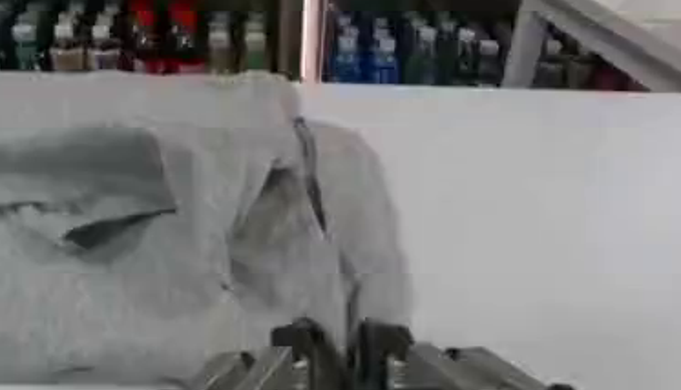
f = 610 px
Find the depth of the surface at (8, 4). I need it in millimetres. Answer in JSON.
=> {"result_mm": 1214}
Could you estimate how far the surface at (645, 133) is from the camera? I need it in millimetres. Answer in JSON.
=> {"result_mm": 432}
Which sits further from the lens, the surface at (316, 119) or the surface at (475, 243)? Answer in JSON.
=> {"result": "surface at (316, 119)"}
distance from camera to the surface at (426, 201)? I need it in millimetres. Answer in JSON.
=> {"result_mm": 328}
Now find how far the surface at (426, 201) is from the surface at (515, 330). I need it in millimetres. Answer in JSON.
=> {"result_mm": 98}
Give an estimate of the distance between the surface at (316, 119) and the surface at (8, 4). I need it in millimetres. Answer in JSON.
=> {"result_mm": 1098}
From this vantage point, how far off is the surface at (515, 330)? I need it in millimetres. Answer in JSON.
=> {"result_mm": 250}
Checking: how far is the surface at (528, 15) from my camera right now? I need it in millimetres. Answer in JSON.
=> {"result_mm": 1035}
